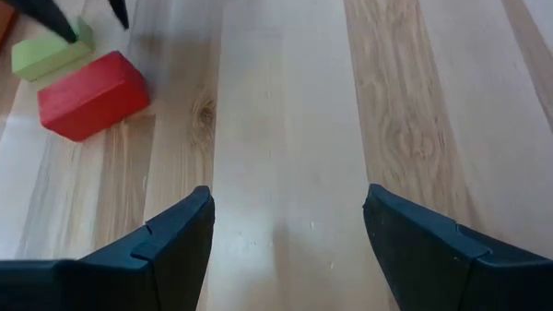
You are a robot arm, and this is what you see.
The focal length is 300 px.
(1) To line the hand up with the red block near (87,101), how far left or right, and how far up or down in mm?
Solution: Centering the claw on the red block near (87,101) means moving it 119 millimetres left and 20 millimetres up.
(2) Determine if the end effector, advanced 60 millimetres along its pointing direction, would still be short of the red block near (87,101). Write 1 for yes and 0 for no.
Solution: 1
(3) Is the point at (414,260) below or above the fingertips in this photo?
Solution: The point at (414,260) appears below the fingertips in the photo.
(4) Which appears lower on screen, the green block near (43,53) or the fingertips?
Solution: The fingertips are lower in the photo.
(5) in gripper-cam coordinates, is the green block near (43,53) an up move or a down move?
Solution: To point straight at the green block near (43,53), the robot's hand shifts in its camera picture up.
